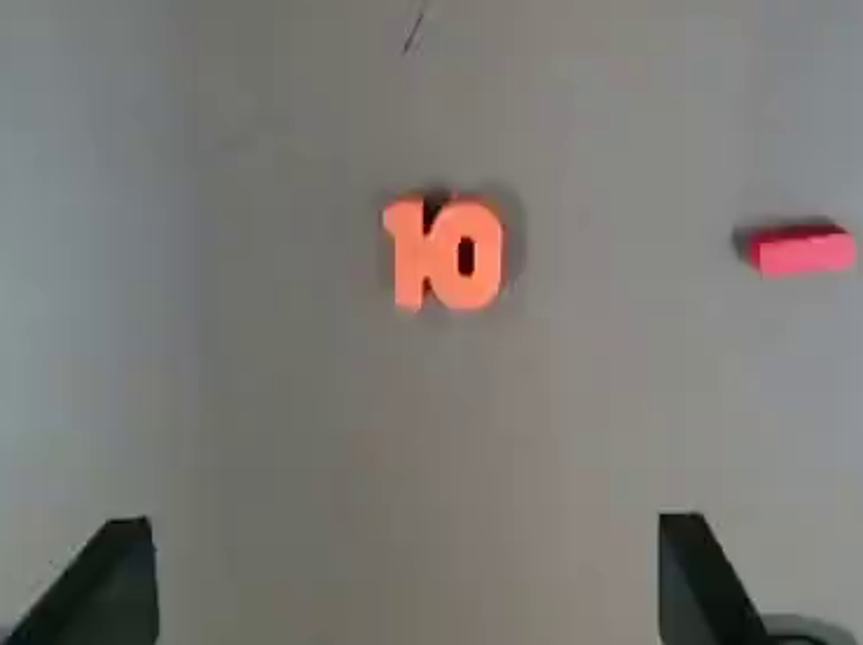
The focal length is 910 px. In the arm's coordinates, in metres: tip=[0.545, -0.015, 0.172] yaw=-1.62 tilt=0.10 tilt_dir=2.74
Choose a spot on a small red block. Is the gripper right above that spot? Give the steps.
Small red block: at (801, 251)
Where the gripper would land: (455, 276)
Gap right in the image: about 0.116 m
Gap up in the image: about 0.008 m
Image right, in the arm's axes = (cos(yaw), sin(yaw)) = (cos(-1.62), sin(-1.62)) = (-0.049, -0.999)
Image up, in the arm's axes = (-sin(yaw), cos(yaw)) = (0.999, -0.049)
Move = gap right * image right + gap up * image up = 0.116 * (-0.049, -0.999) + 0.008 * (0.999, -0.049) = (0.002, -0.116) m
New position = tip + move = (0.545, -0.015) + (0.002, -0.116) = (0.547, -0.131) m
Distance to move = sqrt(0.002^2 + (-0.116)^2) = 0.116 m
Lined up (within 0.02 m)? 0.116 >= 0.02, so no
